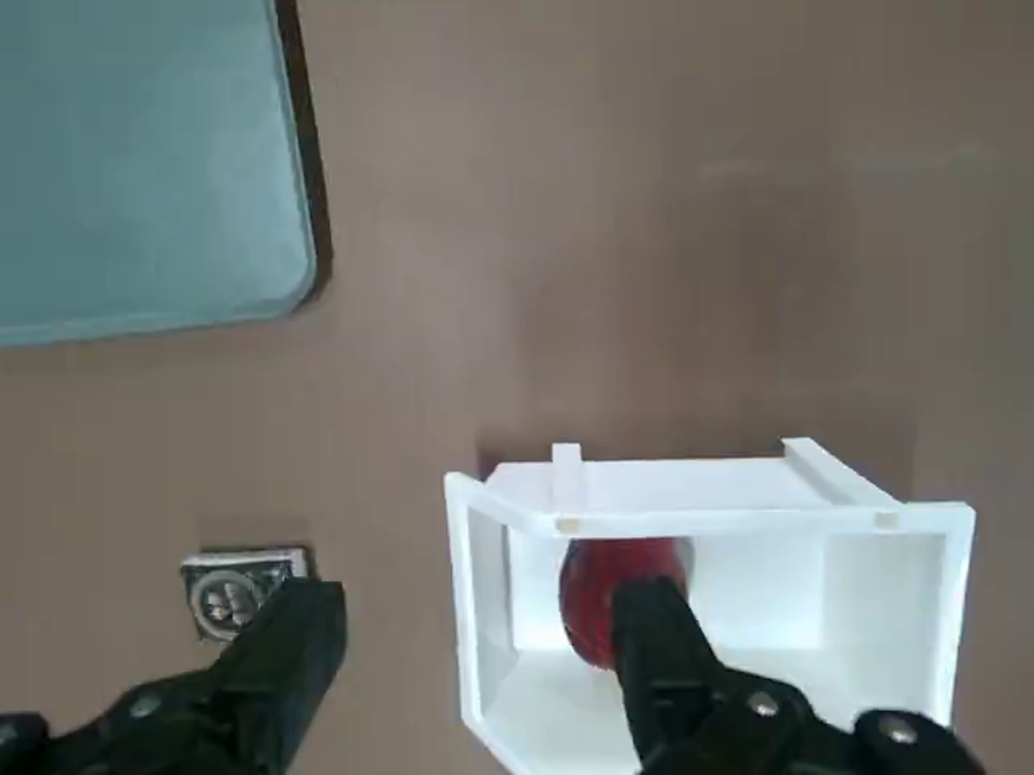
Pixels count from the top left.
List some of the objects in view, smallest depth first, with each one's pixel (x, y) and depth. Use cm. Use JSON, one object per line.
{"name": "red apple", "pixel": [592, 570], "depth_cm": 34.0}
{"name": "light blue tray", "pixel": [151, 171], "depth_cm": 35.8}
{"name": "white plastic bin", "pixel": [803, 572], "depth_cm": 38.4}
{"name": "small metallic square object", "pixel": [225, 590], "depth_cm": 38.6}

